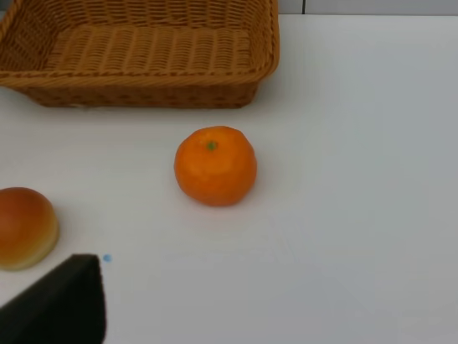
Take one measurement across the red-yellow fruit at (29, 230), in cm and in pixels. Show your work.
Actual span ≈ 6.1 cm
Opposite edges: (29, 189), (29, 267)
Apparent span = 267 − 189 = 78 px
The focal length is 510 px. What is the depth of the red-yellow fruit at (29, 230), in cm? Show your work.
Depth = focal length × actual span / apparent span = 510 × 6.1 / 78 = 39.9 cm
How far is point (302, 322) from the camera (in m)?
0.386
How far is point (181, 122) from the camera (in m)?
0.525
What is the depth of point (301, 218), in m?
0.447
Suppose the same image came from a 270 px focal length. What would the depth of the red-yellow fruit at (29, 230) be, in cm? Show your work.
Depth = focal length × actual span / apparent span = 270 × 6.1 / 78 = 21.1 cm
